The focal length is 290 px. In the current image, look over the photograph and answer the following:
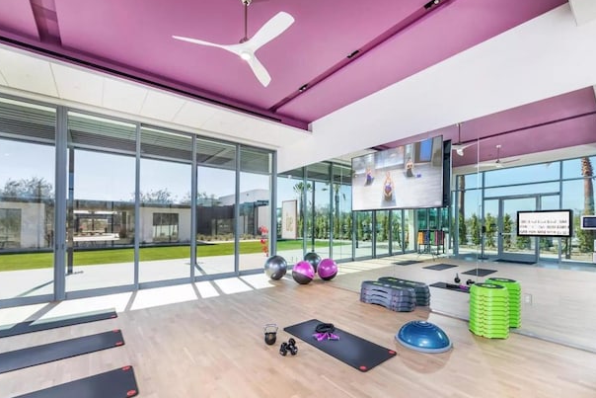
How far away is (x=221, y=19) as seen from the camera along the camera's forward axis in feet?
11.1

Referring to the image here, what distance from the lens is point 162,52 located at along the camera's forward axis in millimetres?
4087

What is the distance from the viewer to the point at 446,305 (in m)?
4.82

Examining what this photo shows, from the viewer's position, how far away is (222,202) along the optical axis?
23.8 ft

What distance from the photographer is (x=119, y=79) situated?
14.3 ft

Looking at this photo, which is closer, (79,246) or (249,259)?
(79,246)

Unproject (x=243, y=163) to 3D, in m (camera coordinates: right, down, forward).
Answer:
(-1.43, -0.93, 7.59)

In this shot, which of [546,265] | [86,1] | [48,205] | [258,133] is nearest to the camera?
[86,1]

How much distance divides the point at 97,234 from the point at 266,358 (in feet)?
15.1

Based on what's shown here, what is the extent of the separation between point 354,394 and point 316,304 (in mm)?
2552

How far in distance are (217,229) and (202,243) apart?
492 millimetres

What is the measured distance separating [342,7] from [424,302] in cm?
453

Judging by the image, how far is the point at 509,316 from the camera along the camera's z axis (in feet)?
12.6

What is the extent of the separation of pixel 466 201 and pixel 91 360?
5.68 meters

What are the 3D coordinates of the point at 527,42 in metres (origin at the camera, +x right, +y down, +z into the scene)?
(2.74, -1.86, 3.43)

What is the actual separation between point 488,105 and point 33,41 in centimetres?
599

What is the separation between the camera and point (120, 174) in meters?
5.98

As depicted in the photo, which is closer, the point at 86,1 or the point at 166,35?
the point at 86,1

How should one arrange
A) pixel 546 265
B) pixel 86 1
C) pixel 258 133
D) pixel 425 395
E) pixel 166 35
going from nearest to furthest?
pixel 425 395 < pixel 86 1 < pixel 166 35 < pixel 546 265 < pixel 258 133

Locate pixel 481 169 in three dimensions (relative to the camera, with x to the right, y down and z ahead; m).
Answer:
(2.96, -0.48, 4.66)

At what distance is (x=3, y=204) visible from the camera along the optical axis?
4936 mm

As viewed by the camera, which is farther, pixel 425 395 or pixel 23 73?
pixel 23 73

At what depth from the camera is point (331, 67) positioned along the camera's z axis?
449cm
